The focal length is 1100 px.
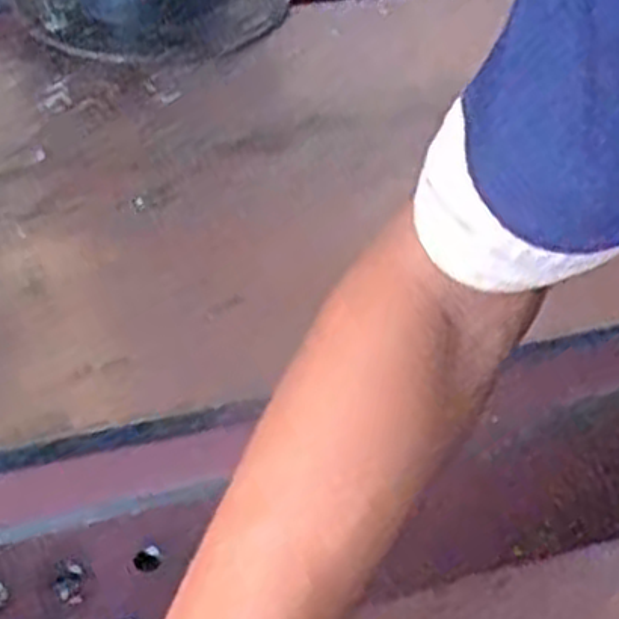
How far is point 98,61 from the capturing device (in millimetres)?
958

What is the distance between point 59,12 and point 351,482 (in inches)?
30.88

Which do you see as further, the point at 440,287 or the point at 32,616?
the point at 32,616

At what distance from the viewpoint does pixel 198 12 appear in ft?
3.337

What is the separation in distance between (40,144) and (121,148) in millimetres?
66

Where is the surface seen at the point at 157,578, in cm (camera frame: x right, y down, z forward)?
(-14.2, 25.0, 103.3)

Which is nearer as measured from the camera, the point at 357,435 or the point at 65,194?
the point at 357,435

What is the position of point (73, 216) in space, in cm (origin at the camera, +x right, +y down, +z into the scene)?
(-17.7, -6.9, 81.2)

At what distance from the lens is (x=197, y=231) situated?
0.821 meters

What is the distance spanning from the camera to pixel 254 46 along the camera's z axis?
3.334ft

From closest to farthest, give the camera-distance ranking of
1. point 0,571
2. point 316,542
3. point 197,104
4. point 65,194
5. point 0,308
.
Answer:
point 316,542, point 0,308, point 65,194, point 197,104, point 0,571

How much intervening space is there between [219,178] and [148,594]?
411 millimetres

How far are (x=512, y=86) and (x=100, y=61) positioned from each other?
68.6 centimetres

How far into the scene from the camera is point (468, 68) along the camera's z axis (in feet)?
3.248

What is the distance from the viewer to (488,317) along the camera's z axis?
0.404 metres

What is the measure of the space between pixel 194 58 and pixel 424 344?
2.135 feet

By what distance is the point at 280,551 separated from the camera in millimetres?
367

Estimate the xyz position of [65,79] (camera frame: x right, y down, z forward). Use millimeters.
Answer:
(-213, -201, 942)

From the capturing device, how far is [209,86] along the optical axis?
948 millimetres

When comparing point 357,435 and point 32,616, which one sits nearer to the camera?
point 357,435

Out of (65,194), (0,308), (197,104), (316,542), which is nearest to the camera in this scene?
(316,542)

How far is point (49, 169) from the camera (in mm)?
843

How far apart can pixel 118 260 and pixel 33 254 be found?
6.0cm
